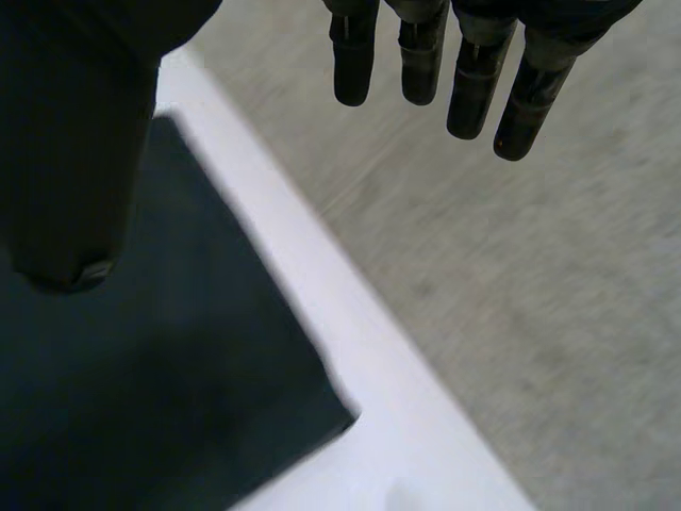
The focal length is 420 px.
Camera-to-spot at [577, 340] range?
I'd estimate 57.3 cm.
camera distance: the spot at [670, 265] less than the spot at [369, 432]?
no
From the camera, how far is the spot at [621, 63]?
52.3 cm.
Say whether the spot at [669, 345] is located less than 120 cm from the camera that shot this.
yes
Depth order question: does the spot at [528, 378] come after the spot at [395, 429] going away from the camera?
yes
